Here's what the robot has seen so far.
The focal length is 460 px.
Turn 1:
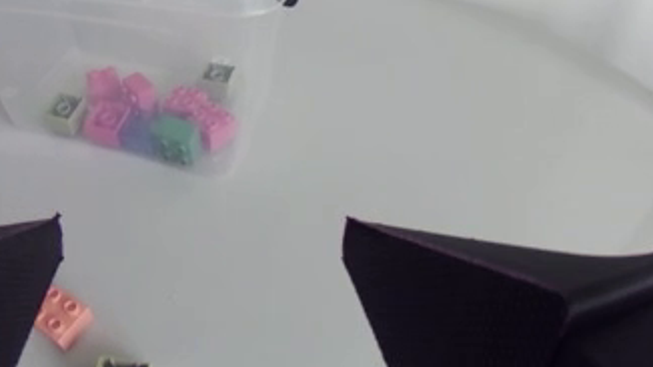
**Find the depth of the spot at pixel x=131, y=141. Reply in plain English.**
About 34.9cm from the camera.

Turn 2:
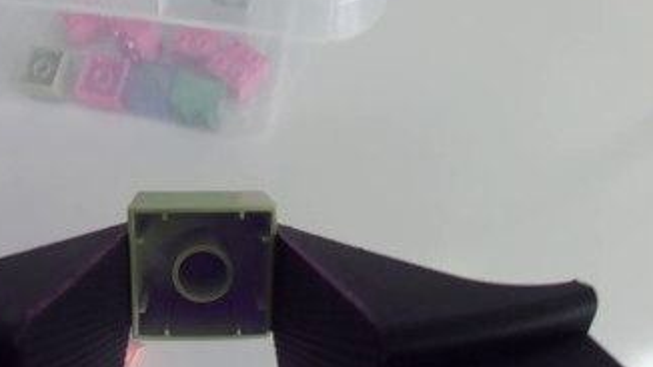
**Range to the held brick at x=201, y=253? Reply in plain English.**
The camera is 9.3cm from the held brick at x=201, y=253.

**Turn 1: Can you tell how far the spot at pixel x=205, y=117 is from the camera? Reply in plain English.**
It's 31.2cm away.

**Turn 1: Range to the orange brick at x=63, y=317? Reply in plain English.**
I'd estimate 24.4cm.

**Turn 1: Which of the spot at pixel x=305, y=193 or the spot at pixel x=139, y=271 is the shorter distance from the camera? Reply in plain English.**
The spot at pixel x=139, y=271 is closer.

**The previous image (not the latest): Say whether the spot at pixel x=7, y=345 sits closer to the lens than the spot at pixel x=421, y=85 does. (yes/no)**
Yes.

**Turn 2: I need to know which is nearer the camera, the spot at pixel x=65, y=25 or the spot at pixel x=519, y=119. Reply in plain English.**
The spot at pixel x=65, y=25 is closest.

